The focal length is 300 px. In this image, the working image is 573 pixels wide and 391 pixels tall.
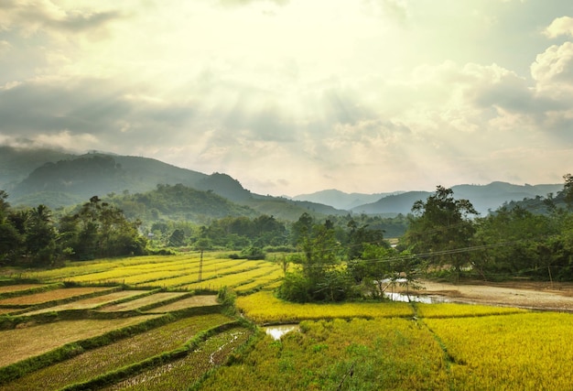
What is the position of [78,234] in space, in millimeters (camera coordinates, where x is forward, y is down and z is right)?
(50906, 6609, -34969)

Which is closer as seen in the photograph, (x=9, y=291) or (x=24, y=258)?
(x=9, y=291)

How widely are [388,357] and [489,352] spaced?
476 centimetres

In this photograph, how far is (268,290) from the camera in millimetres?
33438

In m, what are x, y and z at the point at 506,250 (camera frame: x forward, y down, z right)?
(40.34, 7.31, 29.30)

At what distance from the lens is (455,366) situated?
41.6 ft

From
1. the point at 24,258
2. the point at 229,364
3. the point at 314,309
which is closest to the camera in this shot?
the point at 229,364

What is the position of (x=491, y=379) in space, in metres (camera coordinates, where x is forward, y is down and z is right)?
(11.37, 6.90, 7.71)

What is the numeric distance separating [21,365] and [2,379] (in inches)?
33.3

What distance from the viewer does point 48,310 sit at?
21.6 metres

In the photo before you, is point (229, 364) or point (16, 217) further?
point (16, 217)

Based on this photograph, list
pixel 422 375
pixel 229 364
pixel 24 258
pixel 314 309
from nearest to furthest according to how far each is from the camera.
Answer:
1. pixel 422 375
2. pixel 229 364
3. pixel 314 309
4. pixel 24 258

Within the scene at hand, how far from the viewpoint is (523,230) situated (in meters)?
43.5

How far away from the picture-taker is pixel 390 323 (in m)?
19.8

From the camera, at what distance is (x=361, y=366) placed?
487 inches

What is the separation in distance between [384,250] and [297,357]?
18.0m

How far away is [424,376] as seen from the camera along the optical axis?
11.8 m

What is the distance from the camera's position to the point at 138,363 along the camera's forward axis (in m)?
13.4

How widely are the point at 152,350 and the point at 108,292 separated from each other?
55.1 feet

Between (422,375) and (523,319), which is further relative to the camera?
(523,319)

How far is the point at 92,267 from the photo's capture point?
41.7 metres

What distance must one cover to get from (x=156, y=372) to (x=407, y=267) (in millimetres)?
23542

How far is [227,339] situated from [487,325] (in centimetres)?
1562
